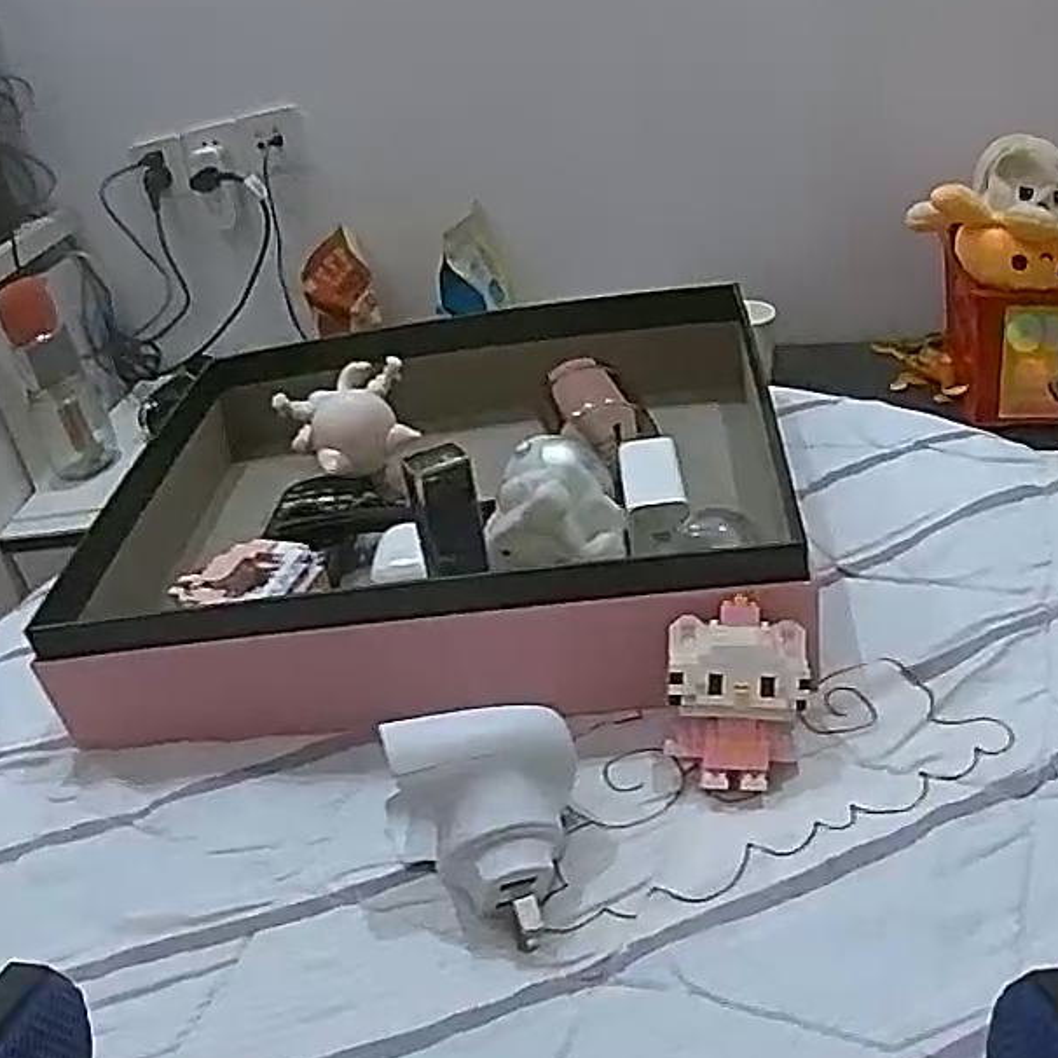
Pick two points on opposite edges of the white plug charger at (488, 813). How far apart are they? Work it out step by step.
True size: about 6.1 cm
Edges: (472, 709), (505, 919)
Size in pixels = sqrt((505 - 472)^2 + (919 - 709)^2) = 213 px
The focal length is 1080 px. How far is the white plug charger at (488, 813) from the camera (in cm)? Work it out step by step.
Depth = focal length * true size / size in pixels = 1080 * 6.1 / 213 = 30.9 cm
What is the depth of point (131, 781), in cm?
37.9
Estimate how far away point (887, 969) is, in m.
0.265
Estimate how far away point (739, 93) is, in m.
1.098
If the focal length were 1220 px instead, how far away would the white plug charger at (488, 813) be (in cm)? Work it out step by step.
Depth = focal length * true size / size in pixels = 1220 * 6.1 / 213 = 34.9 cm
